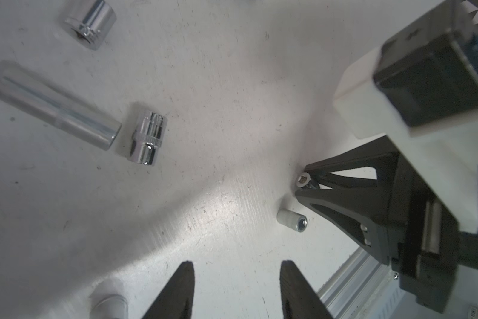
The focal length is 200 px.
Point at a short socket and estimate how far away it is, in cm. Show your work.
Position in the image: (151, 122)
Opposite edges: (133, 133), (161, 141)
Size in pixels = sqrt((161 - 133)**2 + (141 - 133)**2) = 29 px
Real size ~ 1.6 cm
Depth = focal length * real size / size in pixels = 200 * 1.6 / 29 = 11.0 cm
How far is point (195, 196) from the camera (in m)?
0.14
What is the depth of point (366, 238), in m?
0.14
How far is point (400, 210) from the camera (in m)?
0.11
